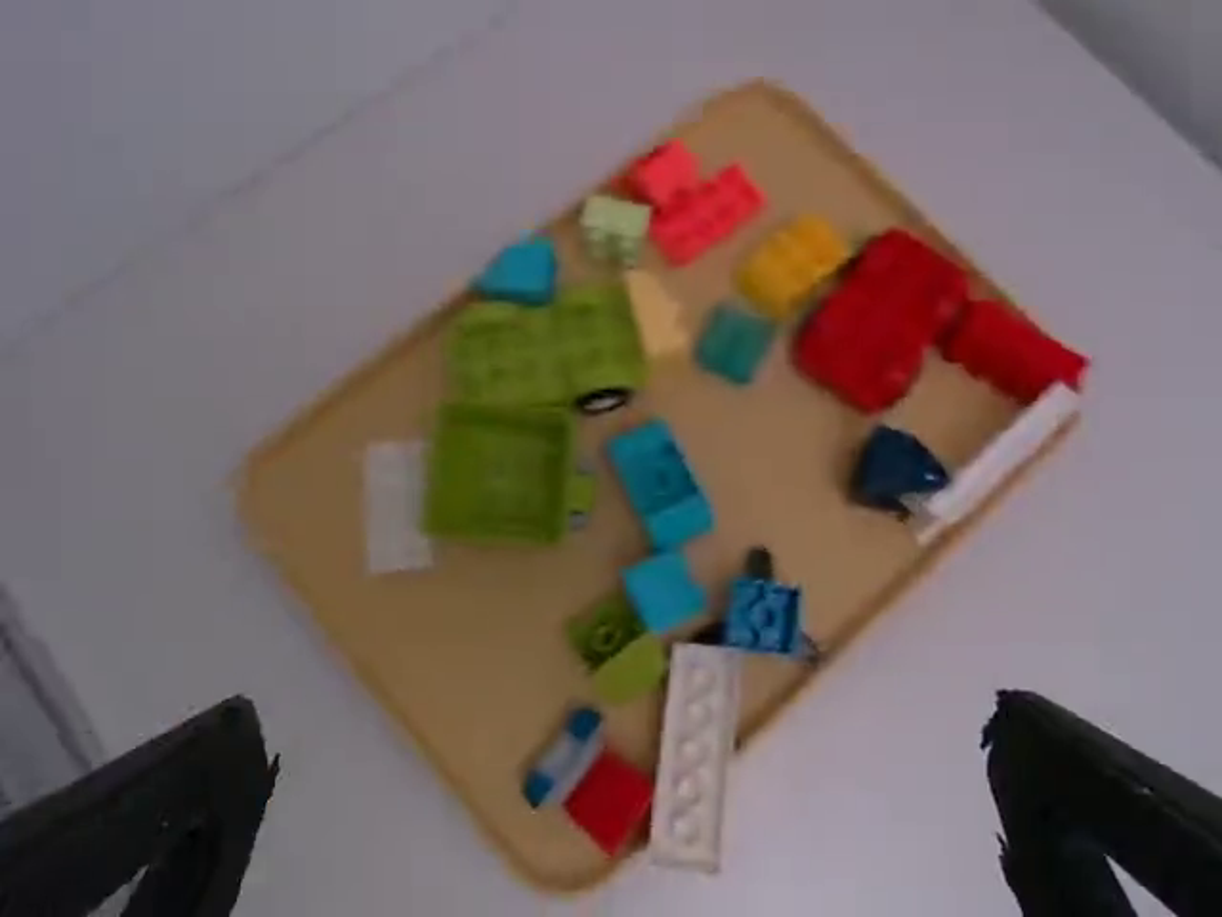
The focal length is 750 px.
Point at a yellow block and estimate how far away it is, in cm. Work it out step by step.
Position in the image: (793, 264)
Opposite edges: (752, 303), (832, 223)
Span in pixels = sqrt((832 - 752)^2 + (303 - 223)^2) = 113 px
True span: about 6.1 cm
Depth = focal length * true span / span in pixels = 750 * 6.1 / 113 = 40.5 cm
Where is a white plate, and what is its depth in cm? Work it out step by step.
Position in the image: (695, 757)
Opposite edges: (681, 867), (709, 647)
Span in pixels = sqrt((709 - 681)^2 + (867 - 647)^2) = 222 px
True span: about 9.4 cm
Depth = focal length * true span / span in pixels = 750 * 9.4 / 222 = 31.8 cm
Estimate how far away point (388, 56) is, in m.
0.418
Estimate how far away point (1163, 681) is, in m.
0.368
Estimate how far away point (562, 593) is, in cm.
36.6
